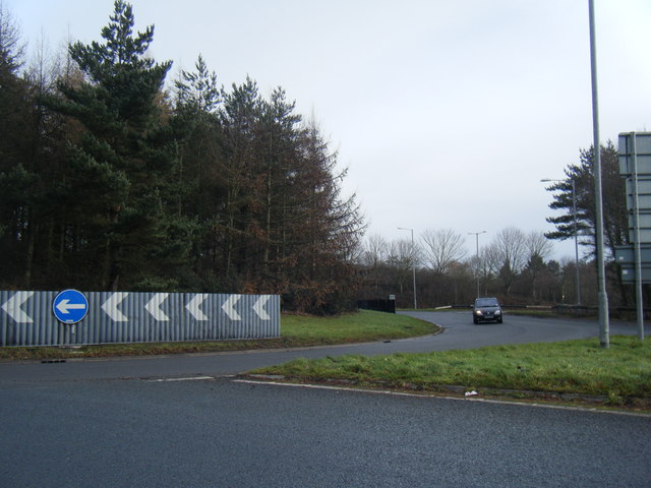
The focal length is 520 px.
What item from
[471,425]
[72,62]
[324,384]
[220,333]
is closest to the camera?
[471,425]

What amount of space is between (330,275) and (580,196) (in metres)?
25.4

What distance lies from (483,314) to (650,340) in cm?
2077

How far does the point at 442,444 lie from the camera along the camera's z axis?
5598 millimetres

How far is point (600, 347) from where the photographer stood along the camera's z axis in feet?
42.3

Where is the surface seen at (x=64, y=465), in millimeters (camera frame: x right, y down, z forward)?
(-2518, 2135, 4980)

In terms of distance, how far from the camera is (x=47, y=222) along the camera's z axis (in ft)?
94.2

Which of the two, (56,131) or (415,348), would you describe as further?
(56,131)

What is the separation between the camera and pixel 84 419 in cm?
681

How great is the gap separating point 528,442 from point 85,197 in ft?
73.0

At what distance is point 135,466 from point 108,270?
23.8 meters

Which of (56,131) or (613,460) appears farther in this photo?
(56,131)

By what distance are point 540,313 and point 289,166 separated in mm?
28795

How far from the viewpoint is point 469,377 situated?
899 cm

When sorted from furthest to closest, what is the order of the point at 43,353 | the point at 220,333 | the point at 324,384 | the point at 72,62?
1. the point at 72,62
2. the point at 220,333
3. the point at 43,353
4. the point at 324,384

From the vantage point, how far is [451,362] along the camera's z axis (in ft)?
34.4

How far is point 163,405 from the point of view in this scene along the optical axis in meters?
7.73

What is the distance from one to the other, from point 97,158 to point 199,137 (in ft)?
36.5

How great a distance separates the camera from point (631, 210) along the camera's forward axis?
13664 mm

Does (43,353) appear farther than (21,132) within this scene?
No

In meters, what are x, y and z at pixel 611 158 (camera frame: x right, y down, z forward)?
(20.96, -6.29, 37.78)

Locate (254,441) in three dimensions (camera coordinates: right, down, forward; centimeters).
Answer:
(-78, 219, 572)

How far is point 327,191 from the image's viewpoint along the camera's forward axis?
3328 centimetres
